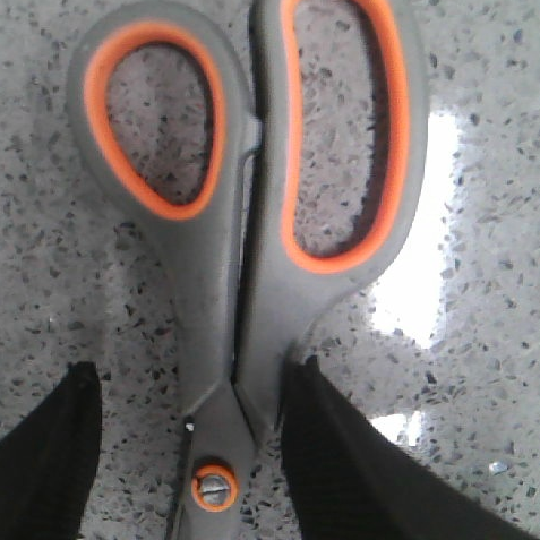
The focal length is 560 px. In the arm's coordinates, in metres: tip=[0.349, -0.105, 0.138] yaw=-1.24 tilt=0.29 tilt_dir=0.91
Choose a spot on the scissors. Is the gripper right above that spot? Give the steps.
Scissors: at (208, 268)
Where the gripper would land: (201, 384)
Offset right in the picture ≈ 0.000 m
Offset up in the picture ≈ 0.027 m
Picture right, in the arm's axes = (cos(yaw), sin(yaw)) = (cos(-1.24), sin(-1.24)) = (0.325, -0.946)
Picture up, in the arm's axes = (-sin(yaw), cos(yaw)) = (0.946, 0.325)
Move = offset right × picture right + offset up × picture up = 0.000 × (0.325, -0.946) + 0.027 × (0.946, 0.325) = (0.026, 0.009) m
New position = tip + move = (0.349, -0.105) + (0.026, 0.009) = (0.375, -0.096) m
Length of the move = √(0.026² + 0.009²) = 0.028 m
Lined up (within 0.02 m)? 0.028 ≥ 0.02, so no
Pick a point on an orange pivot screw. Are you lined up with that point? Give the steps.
Orange pivot screw: at (215, 487)
Where the gripper would land: (201, 384)
Offset right in the picture ≈ 0.005 m
Offset up in the picture ≈ -0.024 m
Picture right, in the arm's axes = (cos(yaw), sin(yaw)) = (cos(-1.24), sin(-1.24)) = (0.325, -0.946)
Picture up, in the arm's axes = (-sin(yaw), cos(yaw)) = (0.946, 0.325)
Move = offset right × picture right + offset up × picture up = 0.005 × (0.325, -0.946) + (-0.024) × (0.946, 0.325) = (-0.021, -0.013) m
New position = tip + move = (0.349, -0.105) + (-0.021, -0.013) = (0.328, -0.118) m
Length of the move = √((-0.021)² + (-0.013)²) = 0.025 m
Lined up (within 0.02 m)? 0.025 ≥ 0.02, so no
